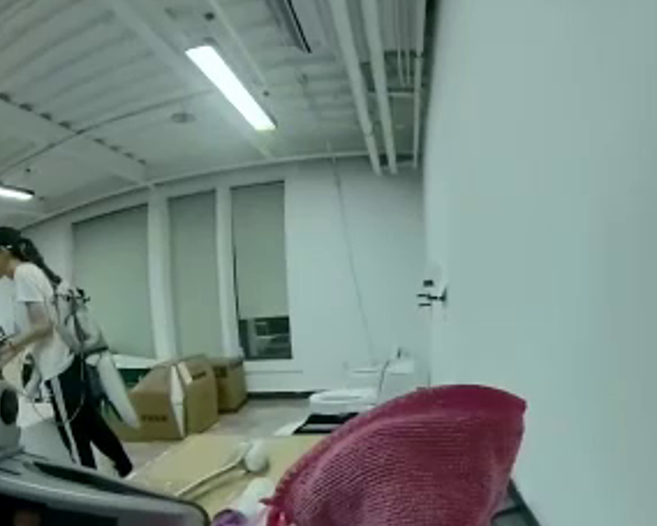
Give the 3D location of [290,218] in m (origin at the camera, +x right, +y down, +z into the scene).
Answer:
(-0.444, -0.512, 4.335)

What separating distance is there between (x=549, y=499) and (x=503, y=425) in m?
0.341

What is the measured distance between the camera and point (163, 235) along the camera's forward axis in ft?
15.562

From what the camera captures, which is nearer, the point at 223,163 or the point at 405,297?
the point at 405,297

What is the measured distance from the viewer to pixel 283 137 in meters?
4.074

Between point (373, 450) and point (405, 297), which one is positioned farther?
point (405, 297)

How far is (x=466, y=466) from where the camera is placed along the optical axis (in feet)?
0.274

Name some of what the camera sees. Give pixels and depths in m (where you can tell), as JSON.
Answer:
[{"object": "cloth", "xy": [415, 466], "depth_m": 0.085}, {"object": "person", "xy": [49, 358]}]

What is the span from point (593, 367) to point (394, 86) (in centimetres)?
286.7

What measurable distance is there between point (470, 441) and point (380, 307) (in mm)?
3828

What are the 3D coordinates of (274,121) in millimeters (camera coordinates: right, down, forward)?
(-510, -1266, 3319)

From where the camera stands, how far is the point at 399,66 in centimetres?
243.7

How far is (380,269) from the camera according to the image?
12.896ft

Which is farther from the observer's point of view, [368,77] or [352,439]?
[368,77]

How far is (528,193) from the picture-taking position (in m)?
0.418

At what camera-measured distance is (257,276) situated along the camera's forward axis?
4375mm

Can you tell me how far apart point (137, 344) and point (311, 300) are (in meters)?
2.488

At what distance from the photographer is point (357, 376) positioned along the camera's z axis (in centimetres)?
344.6
